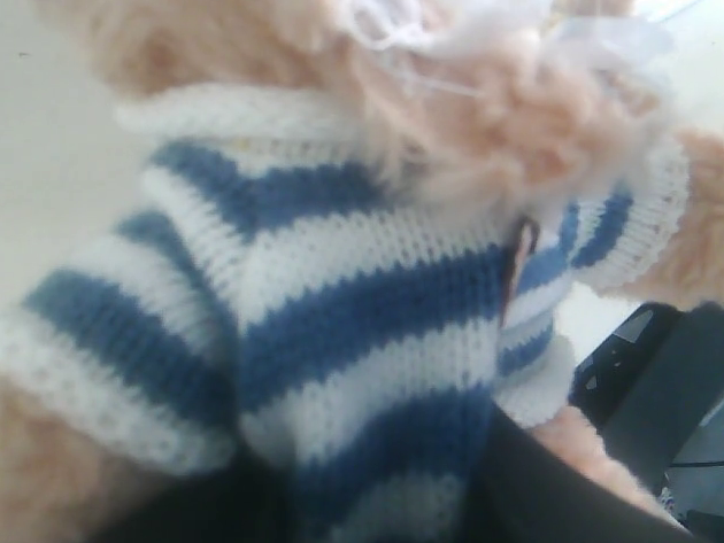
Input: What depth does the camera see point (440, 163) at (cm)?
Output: 7.9
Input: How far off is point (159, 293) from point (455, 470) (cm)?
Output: 4.6
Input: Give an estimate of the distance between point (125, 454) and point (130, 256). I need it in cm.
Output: 2.7
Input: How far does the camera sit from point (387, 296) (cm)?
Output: 7.9
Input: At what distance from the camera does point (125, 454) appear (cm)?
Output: 7.7
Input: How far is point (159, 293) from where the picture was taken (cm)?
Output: 7.9
